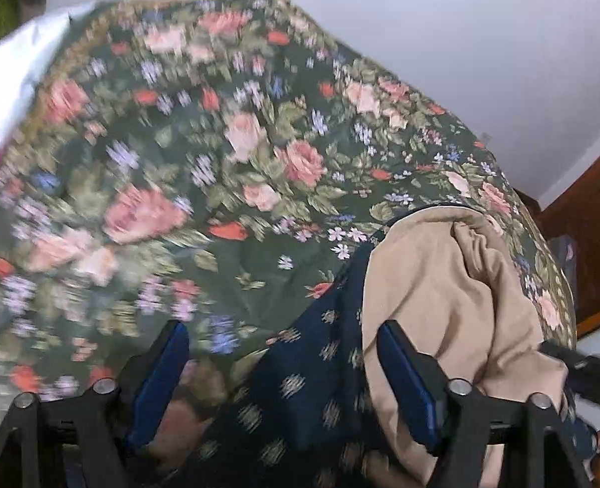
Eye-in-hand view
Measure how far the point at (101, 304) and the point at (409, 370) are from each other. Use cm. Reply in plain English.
About 17.4 cm apart.
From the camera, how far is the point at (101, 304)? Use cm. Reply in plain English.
15.9 cm or so.
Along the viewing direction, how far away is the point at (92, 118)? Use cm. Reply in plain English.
Its depth is about 21.0 cm.
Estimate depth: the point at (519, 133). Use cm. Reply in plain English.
Close to 129.6 cm.
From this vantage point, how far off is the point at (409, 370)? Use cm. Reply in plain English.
8.2 cm from the camera.
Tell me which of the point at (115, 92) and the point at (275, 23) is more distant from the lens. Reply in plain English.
The point at (275, 23) is deeper.
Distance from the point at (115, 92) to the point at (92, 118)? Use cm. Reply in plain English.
My estimate is 4.0 cm.
